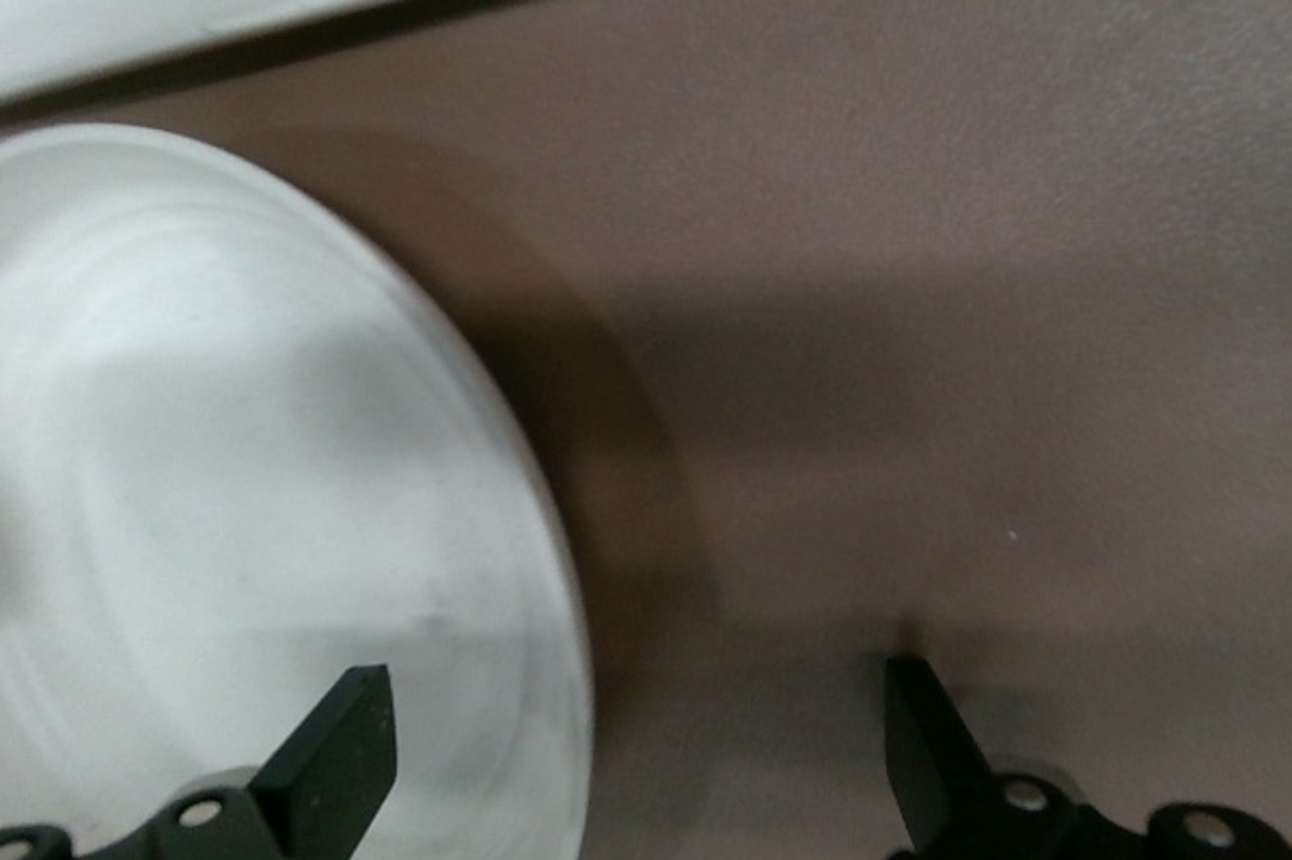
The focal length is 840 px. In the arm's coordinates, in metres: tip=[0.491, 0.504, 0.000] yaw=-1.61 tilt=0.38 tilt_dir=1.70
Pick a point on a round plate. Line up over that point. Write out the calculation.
Round plate: pixel (270, 483)
Where the gripper would land: (650, 665)
Error right in the image ≈ -0.082 m
Error up in the image ≈ 0.034 m
Image right, in the arm's axes = (cos(yaw), sin(yaw)) = (cos(-1.61), sin(-1.61)) = (-0.039, -0.999)
Image up, in the arm's axes = (-sin(yaw), cos(yaw)) = (0.999, -0.039)
Move = error right * image right + error up * image up = -0.082 * (-0.039, -0.999) + 0.034 * (0.999, -0.039) = (0.037, 0.081) m
Target = tip + move = (0.491, 0.504) + (0.037, 0.081) = (0.528, 0.585) m
Distance to move = sqrt(0.037^2 + 0.081^2) = 0.089 m
Lined up before the move (within 0.02 m)? 0.089 >= 0.02, so no
